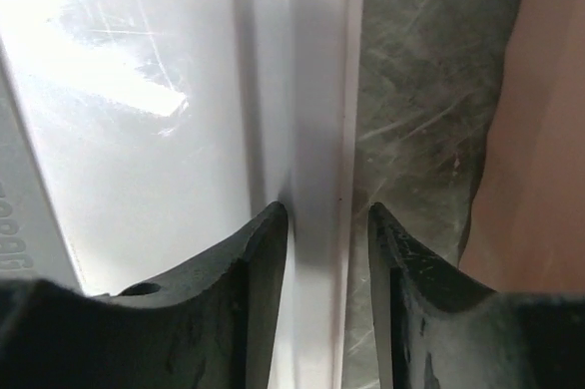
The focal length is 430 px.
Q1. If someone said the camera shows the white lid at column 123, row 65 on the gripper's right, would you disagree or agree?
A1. Disagree.

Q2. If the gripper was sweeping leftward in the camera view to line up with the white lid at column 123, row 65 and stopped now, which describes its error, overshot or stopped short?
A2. Stopped short.

